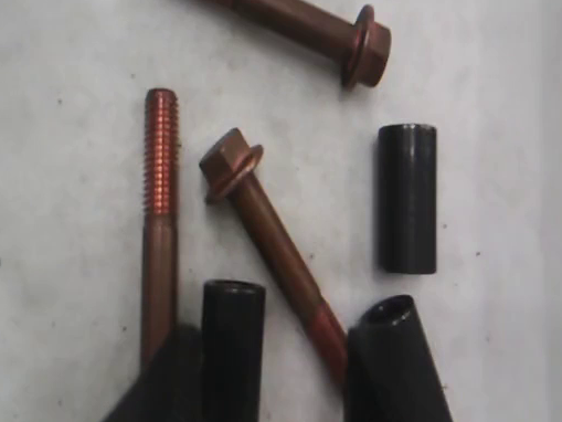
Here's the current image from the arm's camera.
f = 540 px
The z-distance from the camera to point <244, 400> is 5.3 inches.
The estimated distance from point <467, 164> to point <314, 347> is 2.8 inches.
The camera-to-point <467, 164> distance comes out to 6.6 inches.
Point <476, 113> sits 6.6 inches from the camera.
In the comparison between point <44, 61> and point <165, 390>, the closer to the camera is point <165, 390>.
